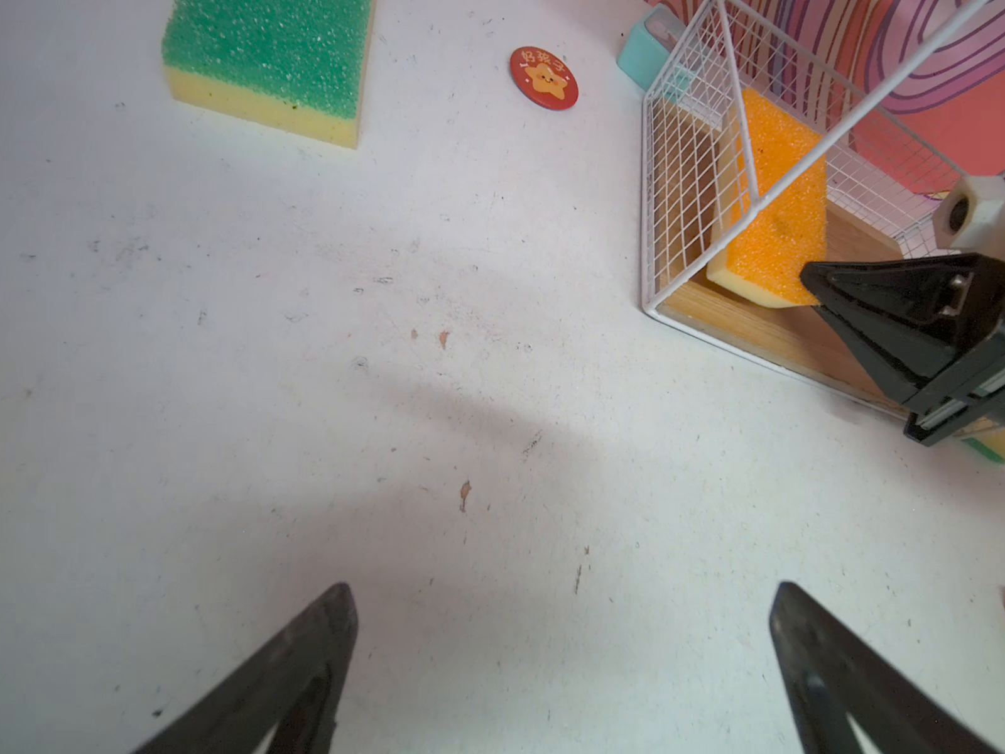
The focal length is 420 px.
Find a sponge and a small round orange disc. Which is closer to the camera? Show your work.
Sponge: pixel (262, 61), depth ≈ 17.9 cm
Small round orange disc: pixel (543, 76), depth ≈ 28.4 cm
Depths: 17.9 < 28.4
Closer to the camera: sponge
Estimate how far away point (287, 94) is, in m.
0.181
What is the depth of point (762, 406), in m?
0.260
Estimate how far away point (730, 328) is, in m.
0.255
